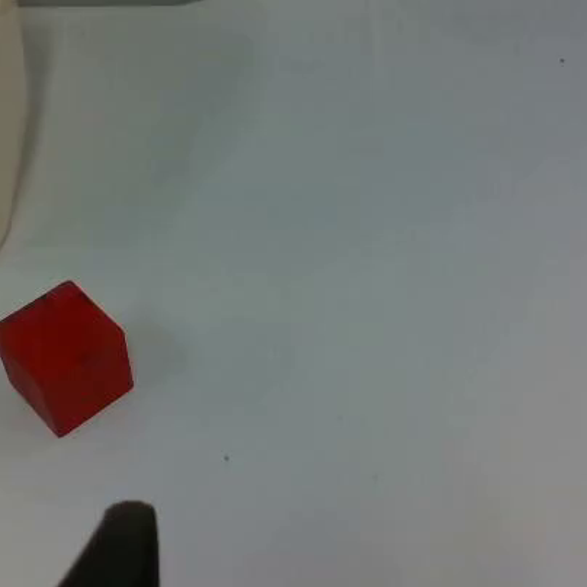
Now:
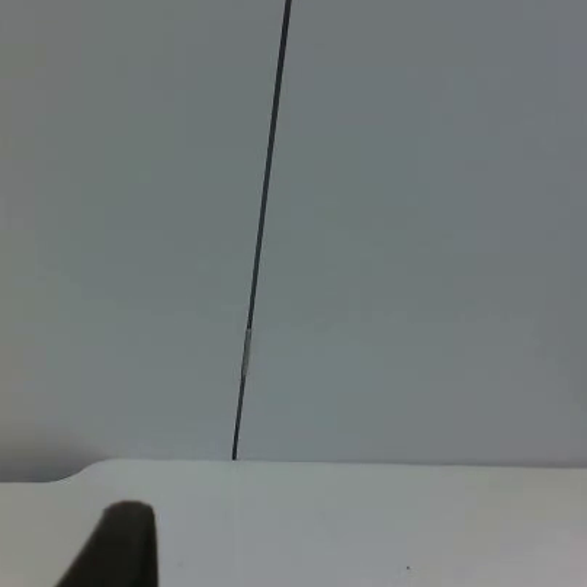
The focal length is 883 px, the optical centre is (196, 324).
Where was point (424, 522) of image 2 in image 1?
[583, 24]
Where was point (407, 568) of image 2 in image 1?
[561, 60]
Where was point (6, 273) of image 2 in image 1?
out of view
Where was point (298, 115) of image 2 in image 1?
out of view
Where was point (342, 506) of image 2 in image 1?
[491, 14]
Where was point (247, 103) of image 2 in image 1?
out of view
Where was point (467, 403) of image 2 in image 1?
out of view
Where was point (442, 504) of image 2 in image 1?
out of view
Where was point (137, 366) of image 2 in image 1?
out of view
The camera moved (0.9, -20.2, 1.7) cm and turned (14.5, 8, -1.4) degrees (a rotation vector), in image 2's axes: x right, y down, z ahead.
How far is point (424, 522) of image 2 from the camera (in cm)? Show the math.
Match in image 1: (583, 24)
Lens distortion: small
With the camera's turn undone = (583, 24) rotated by (-14.5, -8, 1.4) degrees = (432, 274)
Parallax in y = 274 - 522 = -248 px
Pixels from centre = 274 - 324 = -50 px
Depth = (focal length × move down - pixels from centre × move ahead) / parallax = (883 × (-20.2) - (-50) × 1.7) / (-248) = (-17836.6 - (-85)) / (-248) = -17751.6 / (-248) = 71.6 cm
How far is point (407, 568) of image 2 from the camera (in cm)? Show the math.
Match in image 1: (561, 60)
Lens distortion: small
With the camera's turn undone = (561, 60) rotated by (-14.5, -8, 1.4) degrees = (415, 304)
Parallax in y = 304 - 568 = -264 px
Pixels from centre = 304 - 324 = -20 px
Depth = (focal length × move down - pixels from centre × move ahead) / parallax = (883 × (-20.2) - (-20) × 1.7) / (-264) = (-17836.6 - (-34)) / (-264) = -17802.6 / (-264) = 67.4 cm
